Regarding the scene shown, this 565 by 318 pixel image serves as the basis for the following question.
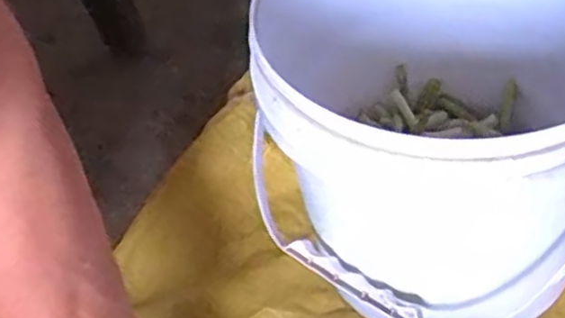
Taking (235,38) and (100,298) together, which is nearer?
(100,298)

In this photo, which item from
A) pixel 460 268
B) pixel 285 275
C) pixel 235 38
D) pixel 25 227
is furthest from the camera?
pixel 235 38

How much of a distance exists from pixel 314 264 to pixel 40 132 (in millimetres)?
164

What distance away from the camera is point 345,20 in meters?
0.454

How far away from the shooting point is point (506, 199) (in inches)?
12.04

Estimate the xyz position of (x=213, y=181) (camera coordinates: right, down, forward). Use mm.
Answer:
(-49, 17, 514)

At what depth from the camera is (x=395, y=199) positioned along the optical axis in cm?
31.7

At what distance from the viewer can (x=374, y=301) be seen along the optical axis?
378mm

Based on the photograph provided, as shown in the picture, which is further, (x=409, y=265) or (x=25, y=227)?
(x=409, y=265)

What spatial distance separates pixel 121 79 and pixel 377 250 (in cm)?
35.1

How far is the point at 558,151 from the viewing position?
0.901 ft

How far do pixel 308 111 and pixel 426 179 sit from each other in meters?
0.062

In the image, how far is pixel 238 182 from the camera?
50.8 centimetres

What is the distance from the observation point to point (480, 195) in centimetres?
30.5

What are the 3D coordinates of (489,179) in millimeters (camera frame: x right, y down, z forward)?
(94, 9, 293)

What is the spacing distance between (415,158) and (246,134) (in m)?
0.237

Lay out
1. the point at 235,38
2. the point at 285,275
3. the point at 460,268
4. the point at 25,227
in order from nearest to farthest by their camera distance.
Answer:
the point at 25,227, the point at 460,268, the point at 285,275, the point at 235,38

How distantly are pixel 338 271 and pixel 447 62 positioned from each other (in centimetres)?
18.0

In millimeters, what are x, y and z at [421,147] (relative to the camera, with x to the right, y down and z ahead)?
(59, -5, 279)

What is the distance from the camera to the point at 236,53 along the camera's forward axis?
62.9 cm

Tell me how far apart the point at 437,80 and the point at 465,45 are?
0.035m

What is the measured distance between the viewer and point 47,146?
1.060 ft
